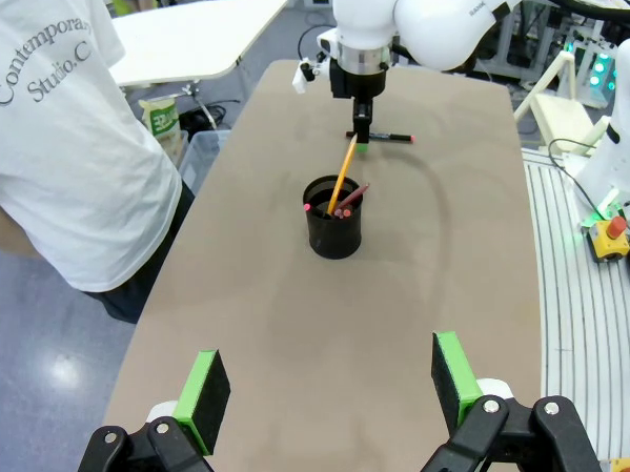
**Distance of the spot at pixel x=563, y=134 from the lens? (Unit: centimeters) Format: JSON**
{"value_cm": 101.1}

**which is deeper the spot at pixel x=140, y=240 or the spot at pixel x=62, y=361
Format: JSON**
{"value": "spot at pixel x=62, y=361"}

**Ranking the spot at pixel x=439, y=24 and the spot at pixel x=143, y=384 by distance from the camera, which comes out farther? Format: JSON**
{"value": "spot at pixel x=143, y=384"}

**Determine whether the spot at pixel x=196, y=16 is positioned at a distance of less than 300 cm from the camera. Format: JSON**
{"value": true}

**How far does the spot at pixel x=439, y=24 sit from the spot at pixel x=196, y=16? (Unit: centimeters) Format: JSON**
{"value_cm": 113.1}

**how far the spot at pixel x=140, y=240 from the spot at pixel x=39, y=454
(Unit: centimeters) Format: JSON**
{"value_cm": 144.0}

